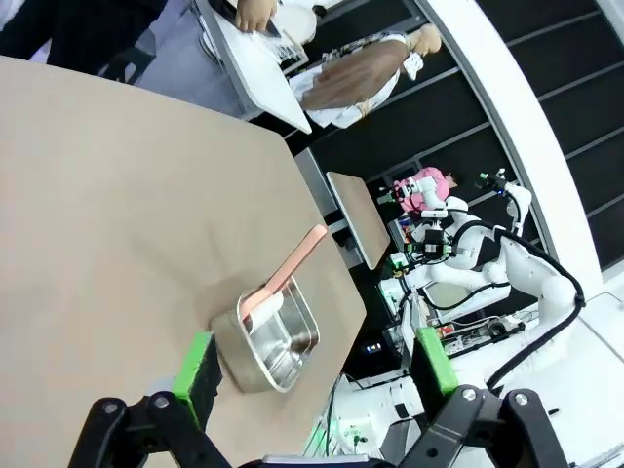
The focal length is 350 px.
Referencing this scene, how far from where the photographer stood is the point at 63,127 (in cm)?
31.3

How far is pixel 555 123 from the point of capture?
138.28 inches

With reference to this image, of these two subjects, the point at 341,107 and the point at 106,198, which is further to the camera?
the point at 341,107

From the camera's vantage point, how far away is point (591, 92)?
10.699ft

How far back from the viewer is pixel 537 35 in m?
3.40

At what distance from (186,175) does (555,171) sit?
4.51 meters

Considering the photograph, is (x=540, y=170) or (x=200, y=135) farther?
(x=540, y=170)

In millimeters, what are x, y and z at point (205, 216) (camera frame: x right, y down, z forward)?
(-156, -33, 507)

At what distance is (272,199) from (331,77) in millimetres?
1273

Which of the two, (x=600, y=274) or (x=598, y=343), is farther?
(x=600, y=274)

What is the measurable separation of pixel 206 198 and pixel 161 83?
1.91 meters

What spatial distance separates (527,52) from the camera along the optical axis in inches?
137.53

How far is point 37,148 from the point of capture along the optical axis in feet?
0.89

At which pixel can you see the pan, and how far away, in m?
[278, 347], 0.525 m

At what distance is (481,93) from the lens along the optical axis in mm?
3879

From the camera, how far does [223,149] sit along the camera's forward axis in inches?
25.65

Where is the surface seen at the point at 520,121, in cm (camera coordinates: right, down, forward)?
(256.8, -144.9, 367.0)

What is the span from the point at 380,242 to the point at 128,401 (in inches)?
87.76
